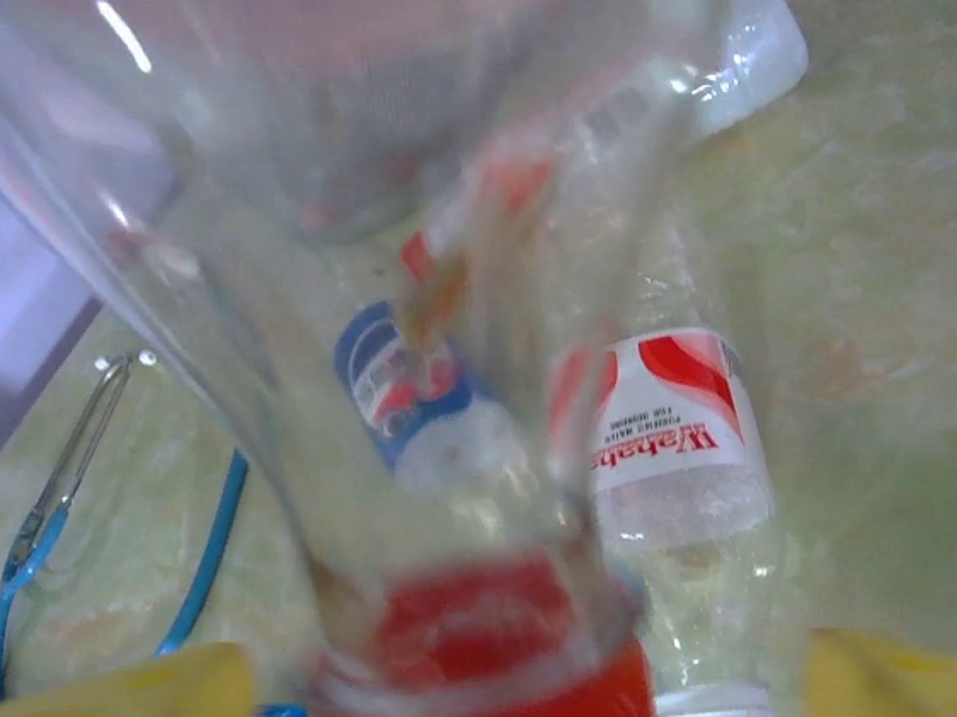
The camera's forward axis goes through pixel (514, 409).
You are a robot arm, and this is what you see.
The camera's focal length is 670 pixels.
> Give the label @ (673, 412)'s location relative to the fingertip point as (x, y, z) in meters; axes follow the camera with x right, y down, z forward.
(0.045, -0.036, 0.100)
